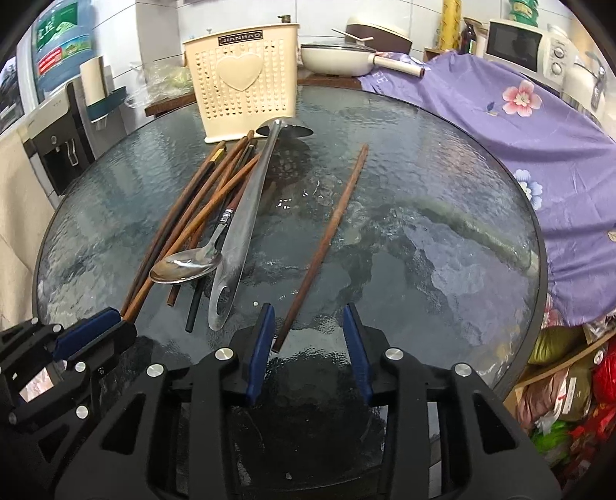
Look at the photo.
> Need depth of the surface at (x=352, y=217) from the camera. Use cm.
19.0 cm.
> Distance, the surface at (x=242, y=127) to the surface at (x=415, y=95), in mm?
660 mm.
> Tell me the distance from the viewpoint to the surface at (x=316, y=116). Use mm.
360 mm.
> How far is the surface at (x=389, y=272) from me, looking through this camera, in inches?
6.1 in.
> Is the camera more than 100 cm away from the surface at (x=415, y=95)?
No.
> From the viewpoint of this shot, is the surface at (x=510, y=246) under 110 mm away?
No.
